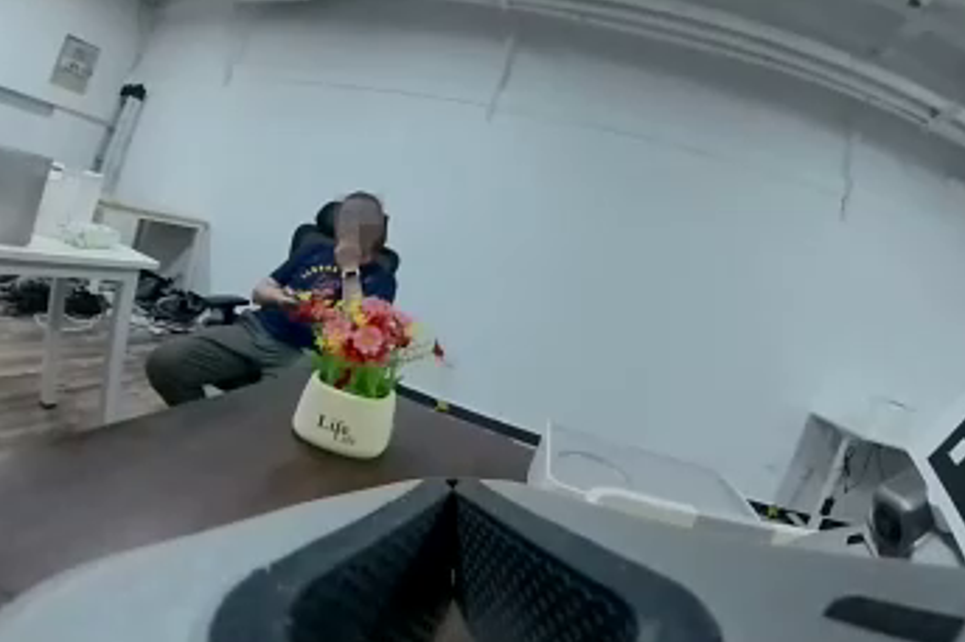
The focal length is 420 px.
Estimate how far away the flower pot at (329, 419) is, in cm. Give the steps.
Real size ≈ 11.6 cm
Opposite edges: (299, 407), (391, 431)
Size in the image = √((391 − 299)² + (431 − 407)²) = 95 px
Depth = focal length × real size / size in the image = 420 × 11.6 / 95 = 51.3 cm
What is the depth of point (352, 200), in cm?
160.0
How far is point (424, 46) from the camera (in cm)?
300.2
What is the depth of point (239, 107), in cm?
347.0
